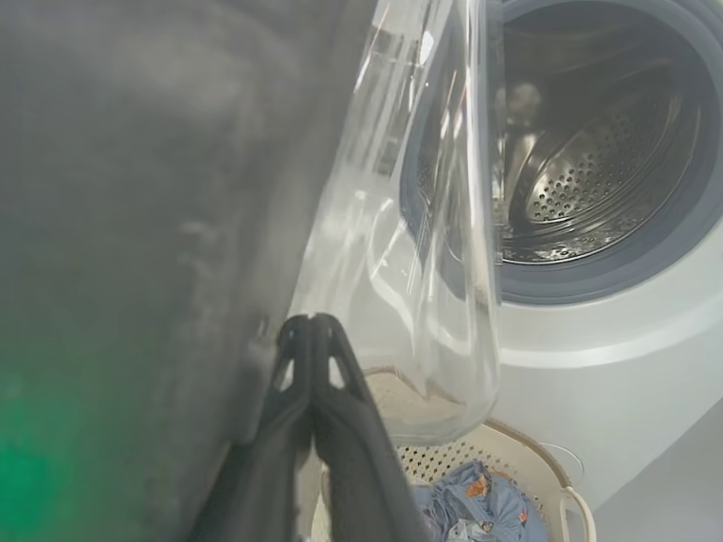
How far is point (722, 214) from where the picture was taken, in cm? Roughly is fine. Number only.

45

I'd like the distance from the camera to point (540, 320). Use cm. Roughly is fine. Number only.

55

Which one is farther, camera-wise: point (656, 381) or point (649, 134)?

point (656, 381)

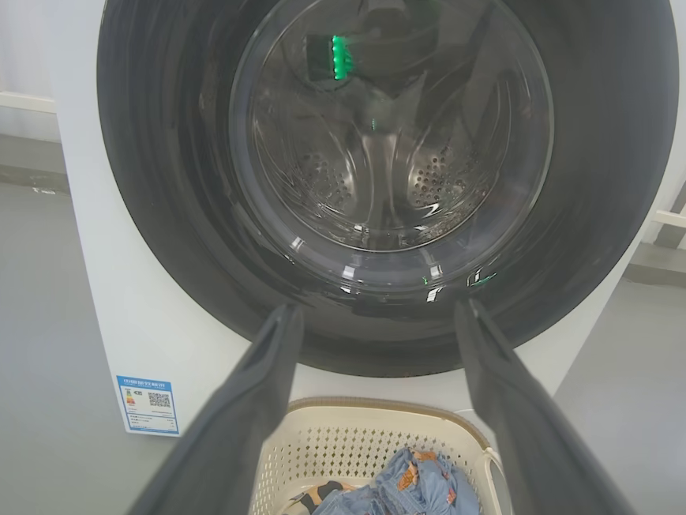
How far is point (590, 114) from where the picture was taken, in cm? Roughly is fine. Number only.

29

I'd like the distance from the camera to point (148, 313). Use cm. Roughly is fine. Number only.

45

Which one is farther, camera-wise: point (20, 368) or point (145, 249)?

point (20, 368)

